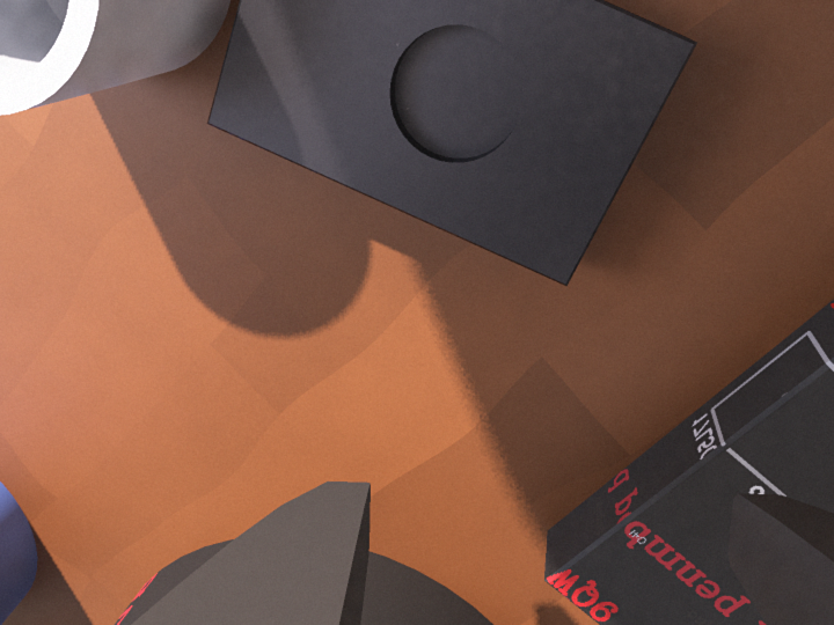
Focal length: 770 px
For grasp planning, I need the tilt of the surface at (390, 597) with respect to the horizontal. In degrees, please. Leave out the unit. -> 89
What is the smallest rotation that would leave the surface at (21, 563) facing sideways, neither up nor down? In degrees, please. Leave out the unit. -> 3
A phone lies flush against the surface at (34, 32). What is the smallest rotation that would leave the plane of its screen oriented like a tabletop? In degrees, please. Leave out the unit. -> 88
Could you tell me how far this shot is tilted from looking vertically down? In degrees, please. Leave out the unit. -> 25
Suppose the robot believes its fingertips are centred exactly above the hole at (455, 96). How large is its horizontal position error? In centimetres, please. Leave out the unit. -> 6.3
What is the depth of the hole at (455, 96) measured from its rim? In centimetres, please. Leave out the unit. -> 0.4
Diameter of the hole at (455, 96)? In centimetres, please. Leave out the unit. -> 2.3
